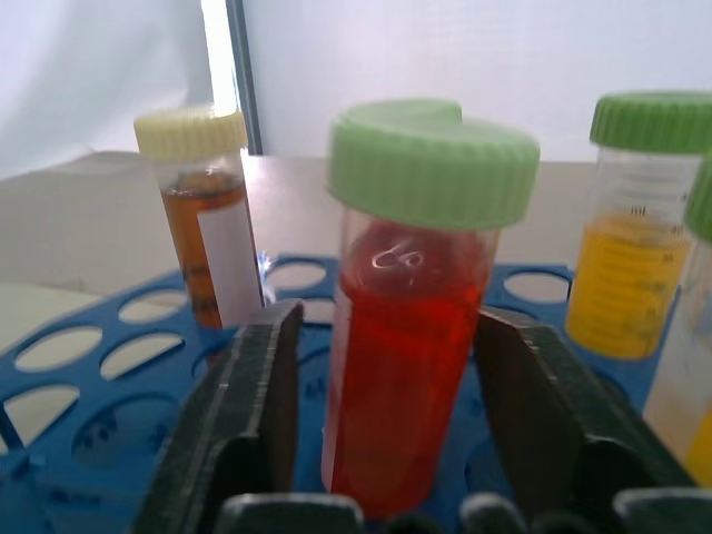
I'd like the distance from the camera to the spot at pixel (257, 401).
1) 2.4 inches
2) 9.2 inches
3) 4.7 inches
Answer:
1)
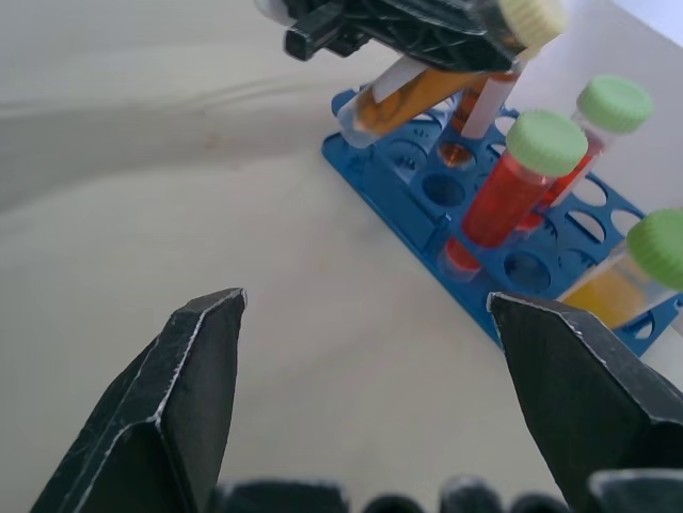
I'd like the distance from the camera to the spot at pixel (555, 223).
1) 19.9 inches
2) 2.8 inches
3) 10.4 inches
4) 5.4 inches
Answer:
3)
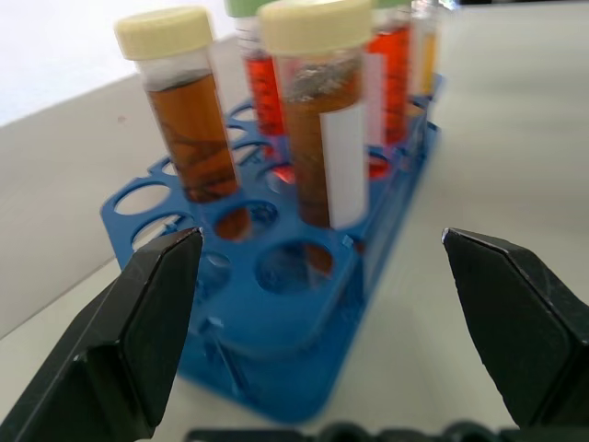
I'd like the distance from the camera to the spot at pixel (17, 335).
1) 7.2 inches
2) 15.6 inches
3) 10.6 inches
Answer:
1)
